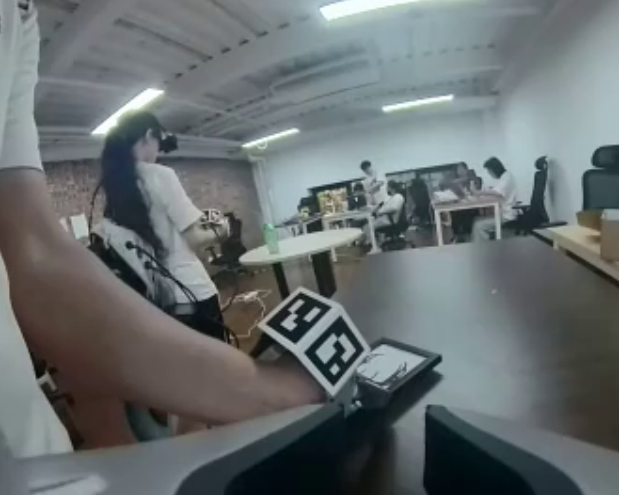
Input: Estimate, in the real 3D scene, the distance from the spot at (527, 96) to the spot at (412, 170). Measure in m. Round it. Tell me briefly.
Output: Straight line: 2.1 m.
Input: So how far is the spot at (349, 213) from the spot at (315, 93) in m? Round it. Tell me briefly.
Output: Estimated: 1.6 m.
Input: Less than 1.6 m between the lens and the spot at (315, 93)?
Output: No
Input: Range to the spot at (527, 96) in m? Round it. Tell me briefly.
Output: 2.3 m.
Input: Estimate, in the real 3D scene, the distance from the spot at (580, 305) to the spot at (369, 290). Measure in m. Round it. Tell me briefly.
Output: Roughly 0.5 m.
